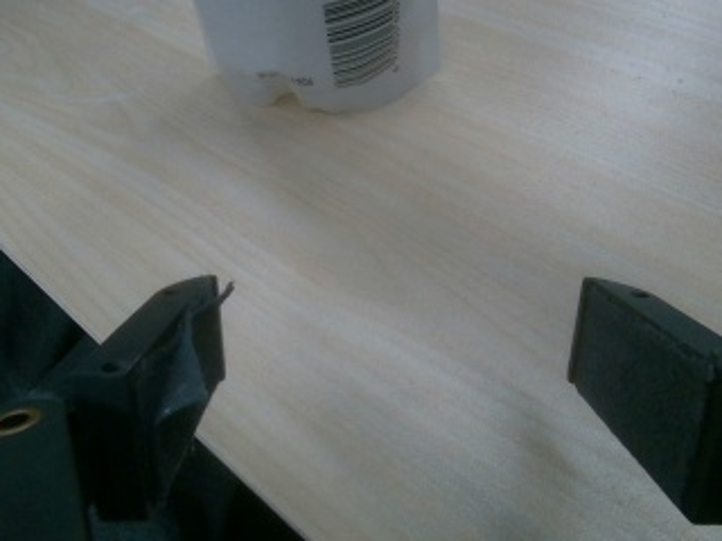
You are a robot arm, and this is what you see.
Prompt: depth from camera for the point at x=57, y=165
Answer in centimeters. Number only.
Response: 18.5

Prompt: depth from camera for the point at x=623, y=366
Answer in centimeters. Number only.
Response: 8.1

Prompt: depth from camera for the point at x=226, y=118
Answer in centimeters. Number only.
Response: 19.0

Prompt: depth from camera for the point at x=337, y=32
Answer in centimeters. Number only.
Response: 15.0

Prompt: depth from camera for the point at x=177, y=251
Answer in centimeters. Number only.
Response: 15.7

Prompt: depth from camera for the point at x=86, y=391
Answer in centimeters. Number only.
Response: 6.1

